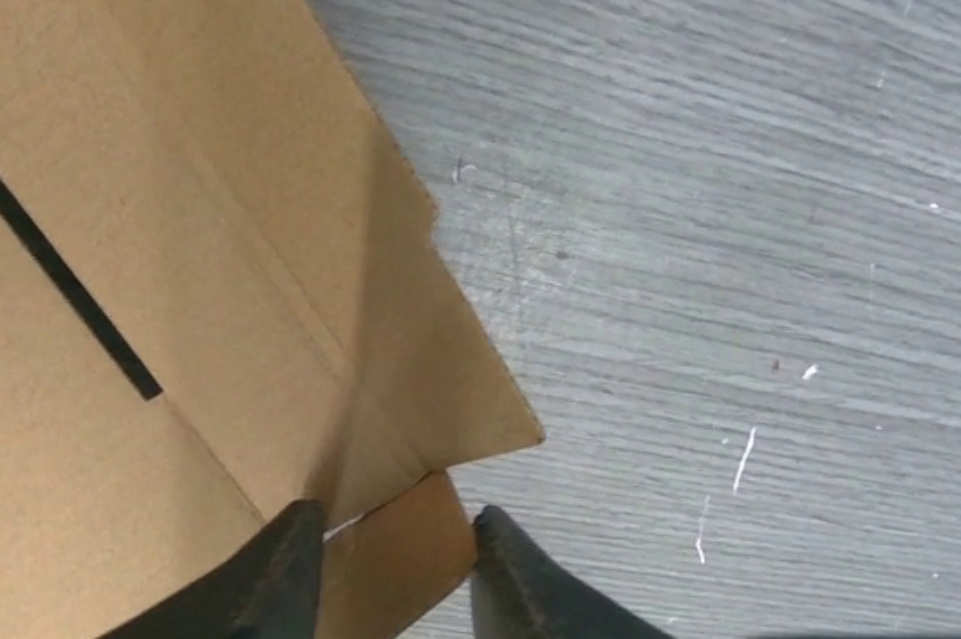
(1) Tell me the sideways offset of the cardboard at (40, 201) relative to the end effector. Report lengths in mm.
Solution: Should be 61 millimeters to the left.
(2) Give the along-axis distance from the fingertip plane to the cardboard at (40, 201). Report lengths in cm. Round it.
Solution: About 4 centimeters, forward only.
